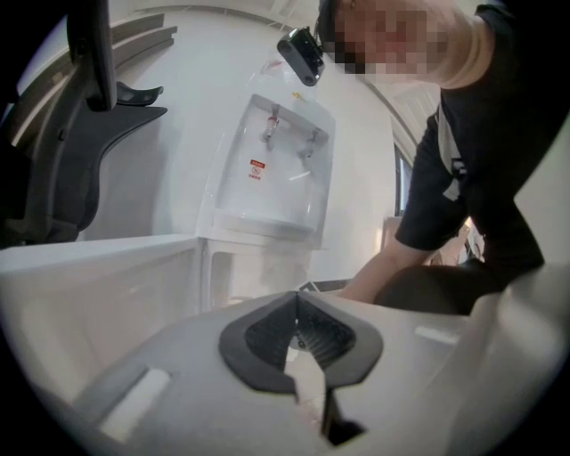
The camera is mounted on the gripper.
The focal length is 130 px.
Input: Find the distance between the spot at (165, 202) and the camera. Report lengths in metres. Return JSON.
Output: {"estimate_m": 0.484}
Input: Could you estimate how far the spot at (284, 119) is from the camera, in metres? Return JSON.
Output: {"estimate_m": 0.285}
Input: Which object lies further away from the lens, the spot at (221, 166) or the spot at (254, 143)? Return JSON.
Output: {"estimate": "spot at (254, 143)"}
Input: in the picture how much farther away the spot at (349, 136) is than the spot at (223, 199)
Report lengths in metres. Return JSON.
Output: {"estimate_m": 0.764}
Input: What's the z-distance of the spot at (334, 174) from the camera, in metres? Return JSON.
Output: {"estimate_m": 0.923}
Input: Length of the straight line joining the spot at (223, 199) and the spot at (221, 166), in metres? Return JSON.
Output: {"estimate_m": 0.061}
